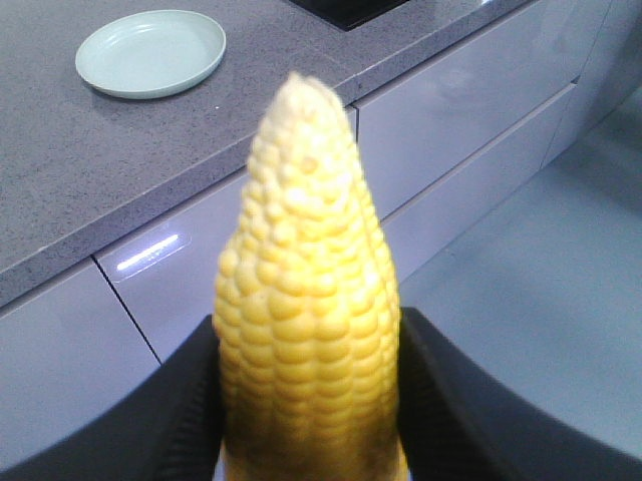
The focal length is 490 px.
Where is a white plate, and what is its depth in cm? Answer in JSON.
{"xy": [154, 54], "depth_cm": 69.2}
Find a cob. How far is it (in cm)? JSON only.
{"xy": [306, 305], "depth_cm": 8.5}
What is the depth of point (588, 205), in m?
1.560
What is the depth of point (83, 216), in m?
0.511
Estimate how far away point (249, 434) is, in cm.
9.8
